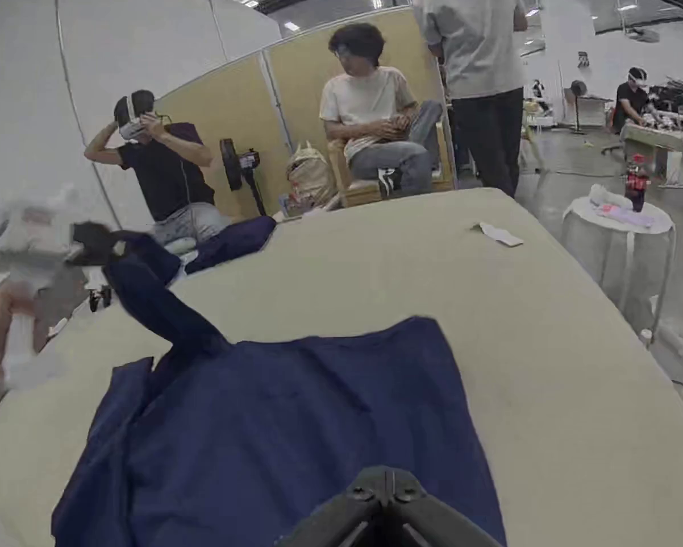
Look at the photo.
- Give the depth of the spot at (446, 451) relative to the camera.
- 25.5 cm.
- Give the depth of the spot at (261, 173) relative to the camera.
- 208.3 cm.
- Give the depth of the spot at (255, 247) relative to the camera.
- 98.8 cm.
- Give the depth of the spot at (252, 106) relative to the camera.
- 193.0 cm.
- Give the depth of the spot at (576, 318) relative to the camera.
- 36.7 cm.
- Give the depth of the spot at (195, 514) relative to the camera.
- 25.0 cm.
